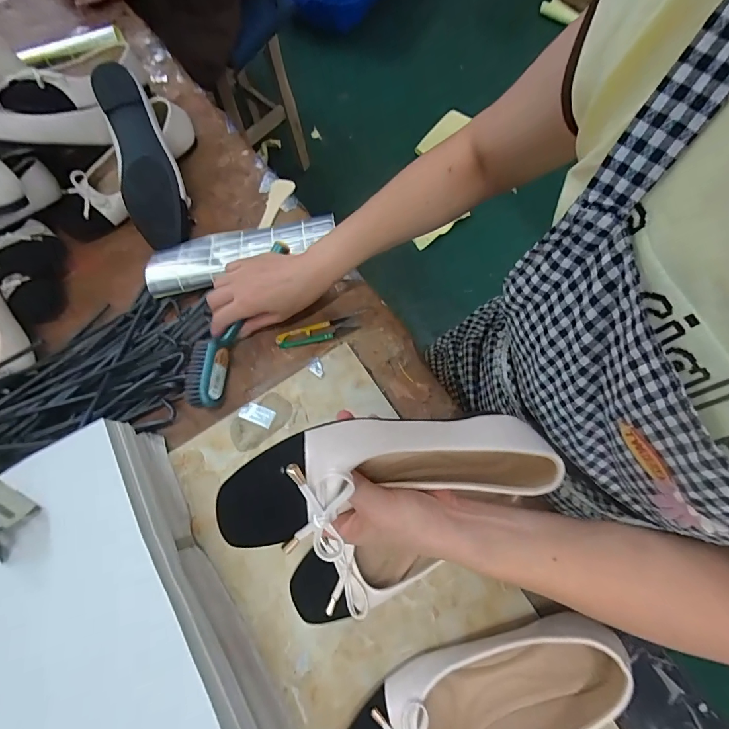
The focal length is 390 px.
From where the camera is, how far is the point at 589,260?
0.244 m

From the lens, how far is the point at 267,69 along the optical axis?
42.54 inches

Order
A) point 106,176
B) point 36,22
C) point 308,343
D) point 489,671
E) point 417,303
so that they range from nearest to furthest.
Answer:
point 489,671, point 308,343, point 106,176, point 36,22, point 417,303

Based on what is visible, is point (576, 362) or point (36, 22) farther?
point (36, 22)

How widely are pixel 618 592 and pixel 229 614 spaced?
334 mm

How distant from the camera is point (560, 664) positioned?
1.115ft

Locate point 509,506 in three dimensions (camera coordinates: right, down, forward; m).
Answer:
(0.115, 0.113, 0.313)

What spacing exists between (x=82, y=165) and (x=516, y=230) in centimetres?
115.0

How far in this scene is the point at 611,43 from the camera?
0.223 m

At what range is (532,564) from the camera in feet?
0.911

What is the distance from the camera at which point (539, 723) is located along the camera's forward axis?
0.330 metres

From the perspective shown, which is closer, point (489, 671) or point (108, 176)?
point (489, 671)

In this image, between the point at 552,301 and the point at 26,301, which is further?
the point at 26,301

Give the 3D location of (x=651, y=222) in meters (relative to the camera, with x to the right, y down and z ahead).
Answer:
(0.155, -0.077, 0.213)

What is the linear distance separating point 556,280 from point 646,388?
0.090 metres

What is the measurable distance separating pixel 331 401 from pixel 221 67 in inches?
39.16

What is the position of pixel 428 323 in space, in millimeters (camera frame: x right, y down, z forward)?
(222, -140, 1358)

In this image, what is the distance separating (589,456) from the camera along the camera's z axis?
11.91 inches

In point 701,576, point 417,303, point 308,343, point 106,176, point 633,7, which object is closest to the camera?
point 633,7

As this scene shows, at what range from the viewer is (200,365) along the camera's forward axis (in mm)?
446

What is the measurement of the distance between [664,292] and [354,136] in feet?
5.957

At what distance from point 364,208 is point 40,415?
44.3 cm

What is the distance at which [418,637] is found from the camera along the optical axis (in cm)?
37.0
